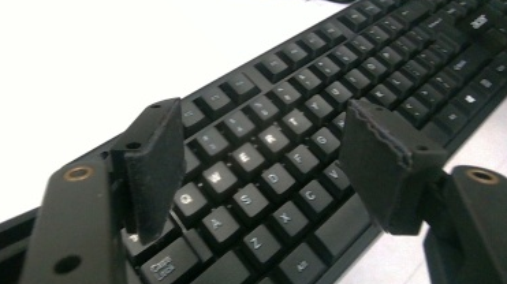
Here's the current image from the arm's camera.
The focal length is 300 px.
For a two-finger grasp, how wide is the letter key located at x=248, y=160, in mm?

13 mm

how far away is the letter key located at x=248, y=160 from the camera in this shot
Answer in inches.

6.2 in

